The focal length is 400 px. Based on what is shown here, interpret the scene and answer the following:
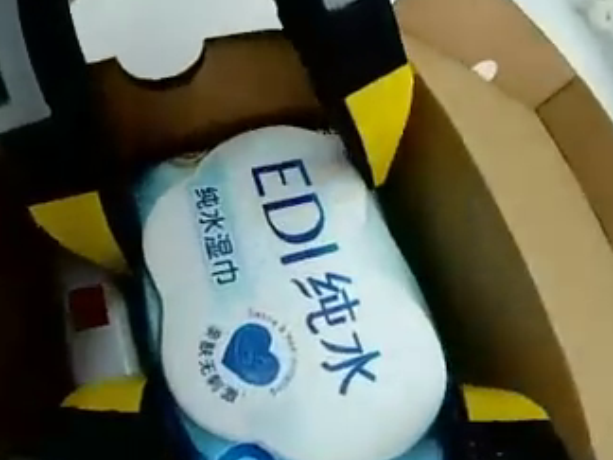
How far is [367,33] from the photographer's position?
0.277ft

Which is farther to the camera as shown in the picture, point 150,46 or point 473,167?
point 150,46

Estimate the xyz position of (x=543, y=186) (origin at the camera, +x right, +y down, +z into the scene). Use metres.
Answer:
(0.094, -0.016, 0.139)

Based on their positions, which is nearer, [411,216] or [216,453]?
[216,453]

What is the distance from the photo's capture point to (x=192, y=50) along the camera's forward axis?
0.762 feet

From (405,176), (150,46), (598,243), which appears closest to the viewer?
(405,176)

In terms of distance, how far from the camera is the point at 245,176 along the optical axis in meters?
0.123

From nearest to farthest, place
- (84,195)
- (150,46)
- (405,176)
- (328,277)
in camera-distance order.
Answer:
(84,195), (328,277), (405,176), (150,46)

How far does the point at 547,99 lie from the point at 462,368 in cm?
17.7

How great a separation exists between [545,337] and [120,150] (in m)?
0.146

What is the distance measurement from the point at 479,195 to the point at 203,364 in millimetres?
85

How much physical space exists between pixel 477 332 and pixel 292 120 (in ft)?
0.325

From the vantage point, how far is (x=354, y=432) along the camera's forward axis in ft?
0.299

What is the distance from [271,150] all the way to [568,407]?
11.7 centimetres

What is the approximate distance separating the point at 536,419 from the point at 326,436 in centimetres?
5.2

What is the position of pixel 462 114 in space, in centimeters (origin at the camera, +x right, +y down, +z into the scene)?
(5.0, -3.6, 11.6)

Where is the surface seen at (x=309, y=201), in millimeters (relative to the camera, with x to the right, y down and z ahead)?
(1, -8, 121)

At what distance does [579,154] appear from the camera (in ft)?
0.632

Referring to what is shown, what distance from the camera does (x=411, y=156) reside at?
0.424ft

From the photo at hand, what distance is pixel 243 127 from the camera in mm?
142

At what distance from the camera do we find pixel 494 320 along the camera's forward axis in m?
0.103

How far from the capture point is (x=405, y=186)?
135 millimetres
